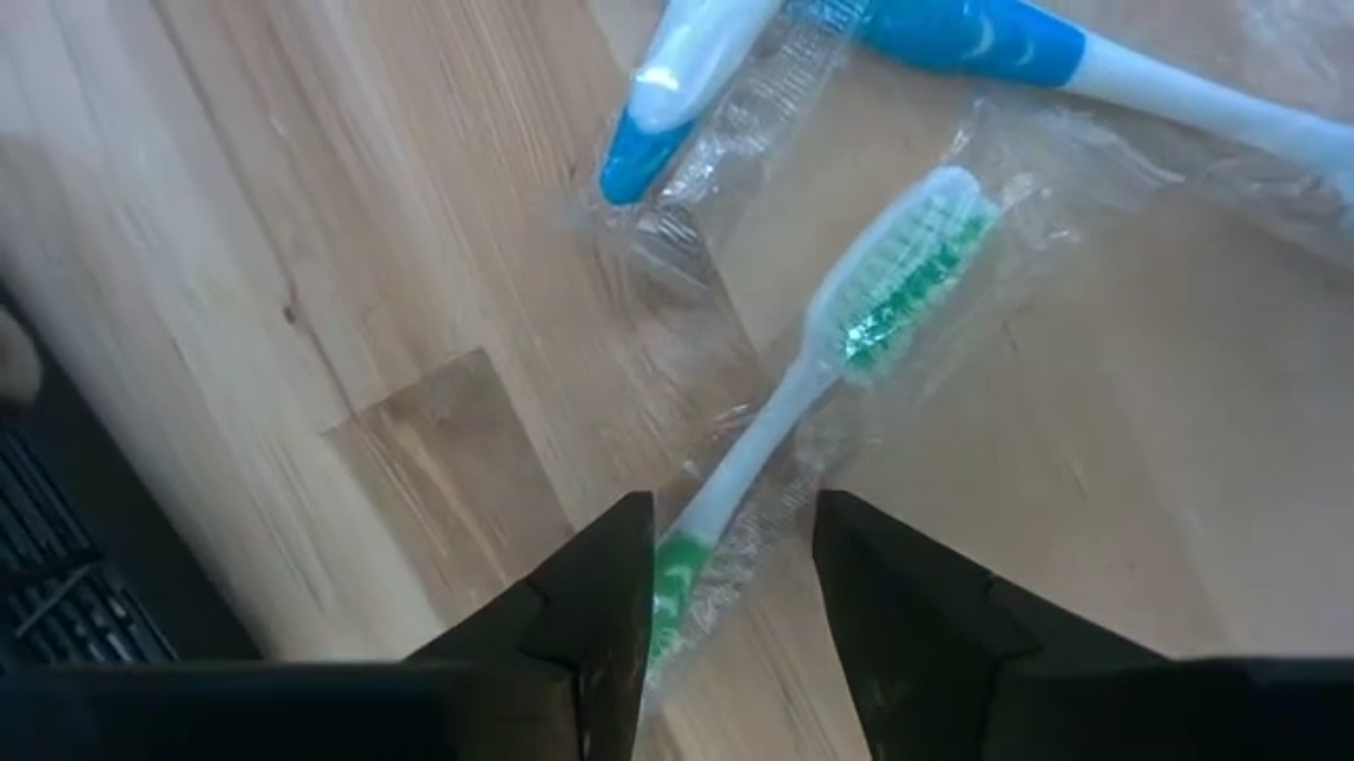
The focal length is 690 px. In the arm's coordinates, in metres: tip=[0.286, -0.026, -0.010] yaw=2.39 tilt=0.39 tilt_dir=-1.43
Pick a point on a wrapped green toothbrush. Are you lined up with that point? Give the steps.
Wrapped green toothbrush: pixel (815, 392)
Spot straight below the gripper: (747, 502)
Offset right in the image ≈ 0.010 m
Offset up in the image ≈ 0.019 m
Image right, in the arm's axes = (cos(yaw), sin(yaw)) = (cos(2.39), sin(2.39)) = (-0.731, 0.683)
Image up, in the arm's axes = (-sin(yaw), cos(yaw)) = (-0.683, -0.731)
Move = offset right × image right + offset up × image up = 0.010 × (-0.731, 0.683) + 0.019 × (-0.683, -0.731) = (-0.020, -0.007) m
Goal = tip + move = (0.286, -0.026) + (-0.020, -0.007) = (0.266, -0.033) m
Length of the move = √((-0.020)² + (-0.007)²) = 0.021 m
Lined up (within 0.02 m)? 0.021 ≥ 0.02, so no
